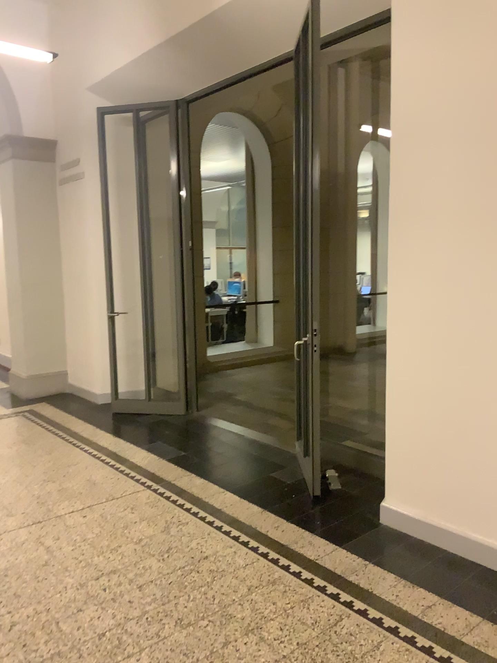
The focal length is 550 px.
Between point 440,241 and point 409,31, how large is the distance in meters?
1.13

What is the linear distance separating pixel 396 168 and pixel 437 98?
399mm

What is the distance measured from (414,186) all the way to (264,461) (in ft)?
7.64

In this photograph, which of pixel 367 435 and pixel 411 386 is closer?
pixel 411 386

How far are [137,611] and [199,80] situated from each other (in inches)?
162

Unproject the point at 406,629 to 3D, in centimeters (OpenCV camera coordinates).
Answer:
(66, 126, 227)

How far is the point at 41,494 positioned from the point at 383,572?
7.49 feet

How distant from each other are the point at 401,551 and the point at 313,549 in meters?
0.46

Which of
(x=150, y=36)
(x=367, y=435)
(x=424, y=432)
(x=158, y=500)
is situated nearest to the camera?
(x=424, y=432)

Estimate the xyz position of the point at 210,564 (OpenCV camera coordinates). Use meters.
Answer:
(-0.19, 1.22, 2.80)

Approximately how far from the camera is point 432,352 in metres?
2.94

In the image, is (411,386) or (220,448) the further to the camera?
(220,448)

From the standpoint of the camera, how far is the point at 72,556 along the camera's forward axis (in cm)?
290

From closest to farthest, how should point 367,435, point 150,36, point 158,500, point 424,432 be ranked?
point 424,432 → point 158,500 → point 367,435 → point 150,36

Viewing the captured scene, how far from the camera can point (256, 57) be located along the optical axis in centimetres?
441

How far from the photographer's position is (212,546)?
298cm

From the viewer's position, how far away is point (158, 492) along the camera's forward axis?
3.71m

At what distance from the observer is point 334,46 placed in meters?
4.09

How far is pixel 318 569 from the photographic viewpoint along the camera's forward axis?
274cm

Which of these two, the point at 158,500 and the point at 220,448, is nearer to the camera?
the point at 158,500

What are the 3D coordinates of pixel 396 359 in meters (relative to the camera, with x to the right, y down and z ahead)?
(0.85, 0.20, 3.13)

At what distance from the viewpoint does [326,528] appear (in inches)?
124

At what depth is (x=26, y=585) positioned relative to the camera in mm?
2648
